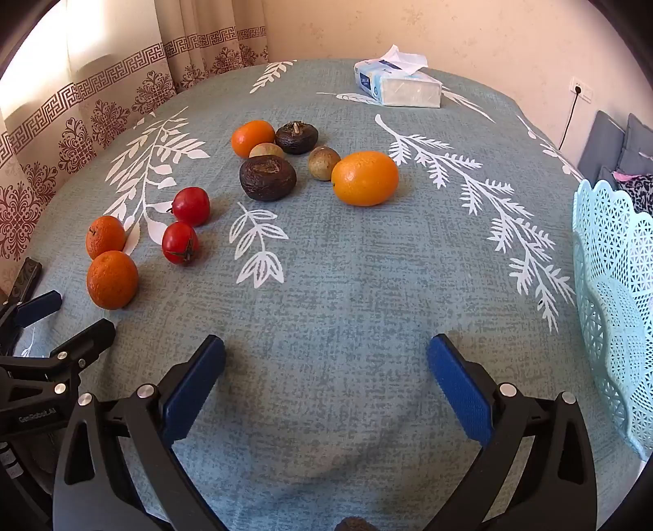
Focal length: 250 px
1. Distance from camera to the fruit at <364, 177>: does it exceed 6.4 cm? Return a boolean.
True
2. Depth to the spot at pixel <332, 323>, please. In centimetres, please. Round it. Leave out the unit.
12
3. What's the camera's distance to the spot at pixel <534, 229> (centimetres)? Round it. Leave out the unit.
15
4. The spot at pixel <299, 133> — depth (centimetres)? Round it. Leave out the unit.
20
